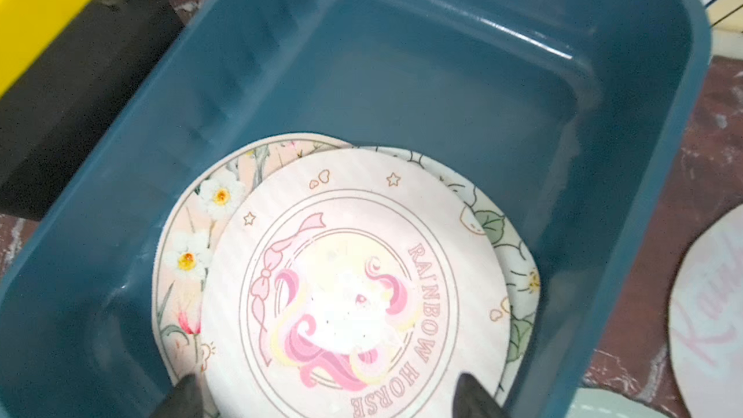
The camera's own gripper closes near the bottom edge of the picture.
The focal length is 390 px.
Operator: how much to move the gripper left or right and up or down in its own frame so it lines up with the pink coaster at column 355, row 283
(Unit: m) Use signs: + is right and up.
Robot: (0.017, -0.068)
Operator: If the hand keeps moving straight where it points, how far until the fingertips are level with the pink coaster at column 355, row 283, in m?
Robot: 0.113
